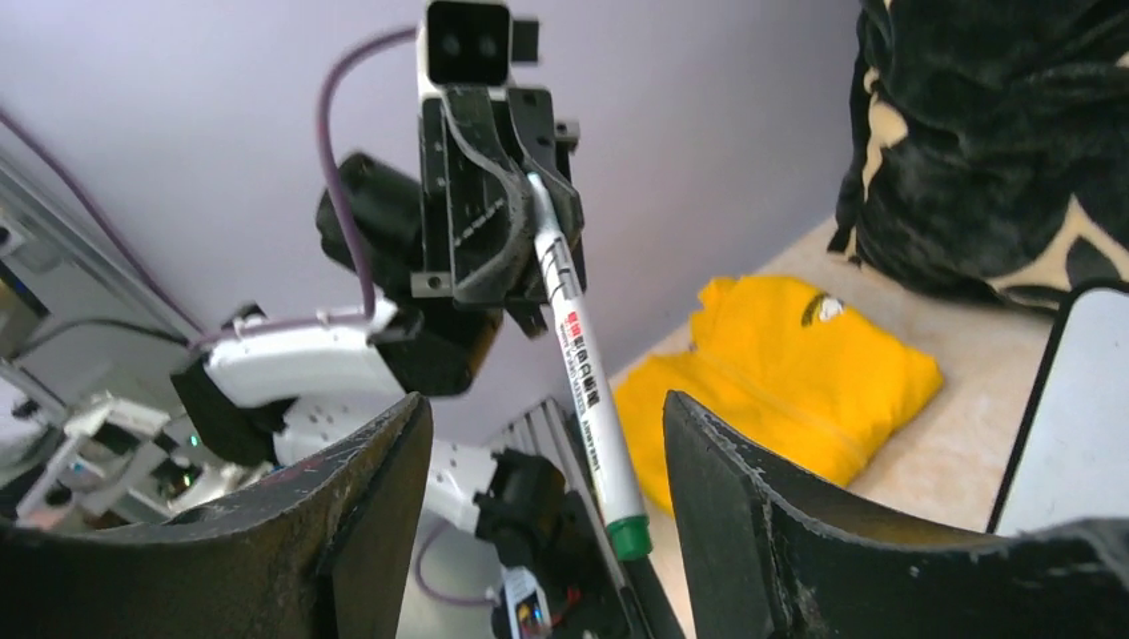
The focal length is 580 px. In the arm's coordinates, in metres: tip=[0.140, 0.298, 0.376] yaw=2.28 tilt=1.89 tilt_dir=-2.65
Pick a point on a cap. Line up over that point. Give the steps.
Cap: pixel (629, 533)
Spot straight below the gripper: (567, 424)
Gap right in the image ≈ 0.006 m
Gap up in the image ≈ -0.028 m
Image right, in the arm's axes = (cos(yaw), sin(yaw)) = (cos(2.28), sin(2.28)) = (-0.651, 0.759)
Image up, in the arm's axes = (-sin(yaw), cos(yaw)) = (-0.759, -0.651)
Move = gap right × image right + gap up × image up = 0.006 × (-0.651, 0.759) + (-0.028) × (-0.759, -0.651) = (0.017, 0.023) m
Target = tip + move = (0.140, 0.298) + (0.017, 0.023) = (0.157, 0.321) m
Distance to move = √(0.017² + 0.023²) = 0.029 m
Lined up before moving (within 0.02 m)? 0.029 ≥ 0.02, so no
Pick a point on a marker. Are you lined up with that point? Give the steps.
Marker: pixel (605, 445)
Spot straight below the gripper: (567, 424)
Gap right in the image ≈ 0.009 m
Gap up in the image ≈ -0.010 m
Image right, in the arm's axes = (cos(yaw), sin(yaw)) = (cos(2.28), sin(2.28)) = (-0.651, 0.759)
Image up, in the arm's axes = (-sin(yaw), cos(yaw)) = (-0.759, -0.651)
Move = gap right × image right + gap up × image up = 0.009 × (-0.651, 0.759) + (-0.010) × (-0.759, -0.651) = (0.002, 0.013) m
Target = tip + move = (0.140, 0.298) + (0.002, 0.013) = (0.142, 0.311) m
Distance to move = √(0.002² + 0.013²) = 0.013 m
Lined up (within 0.02 m)? 0.013 < 0.02, so yes
